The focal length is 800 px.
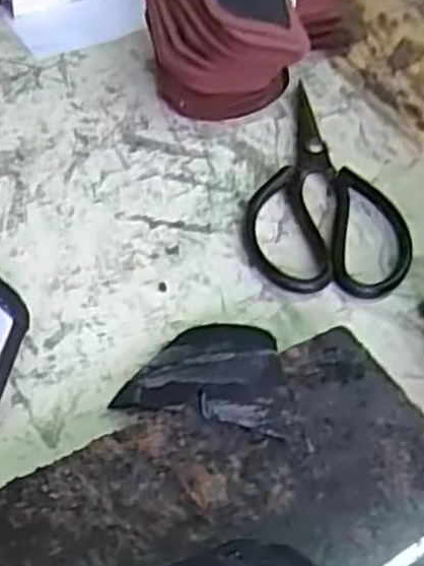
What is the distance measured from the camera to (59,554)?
1.096 ft

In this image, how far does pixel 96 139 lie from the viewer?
0.541m

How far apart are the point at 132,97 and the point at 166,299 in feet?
0.572

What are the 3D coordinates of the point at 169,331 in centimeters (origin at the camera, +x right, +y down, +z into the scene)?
(-2.4, 2.8, 45.1)

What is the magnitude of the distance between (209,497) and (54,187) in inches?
9.19

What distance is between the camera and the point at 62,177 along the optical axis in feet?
1.690

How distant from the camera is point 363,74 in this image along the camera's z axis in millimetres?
620

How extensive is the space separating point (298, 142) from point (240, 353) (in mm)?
191

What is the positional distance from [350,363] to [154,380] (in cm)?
10.3

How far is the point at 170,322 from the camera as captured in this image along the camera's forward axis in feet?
1.489

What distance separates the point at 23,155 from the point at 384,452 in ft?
0.946

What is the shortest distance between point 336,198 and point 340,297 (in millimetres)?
78

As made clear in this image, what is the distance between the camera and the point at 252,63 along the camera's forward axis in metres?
0.525

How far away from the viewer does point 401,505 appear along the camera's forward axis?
0.380 m

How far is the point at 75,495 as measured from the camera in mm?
353

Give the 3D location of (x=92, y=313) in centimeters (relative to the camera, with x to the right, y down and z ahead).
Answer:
(-6.7, 1.7, 45.0)

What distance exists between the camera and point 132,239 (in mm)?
490

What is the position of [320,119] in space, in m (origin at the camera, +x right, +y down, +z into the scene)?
(0.071, -0.107, 0.577)
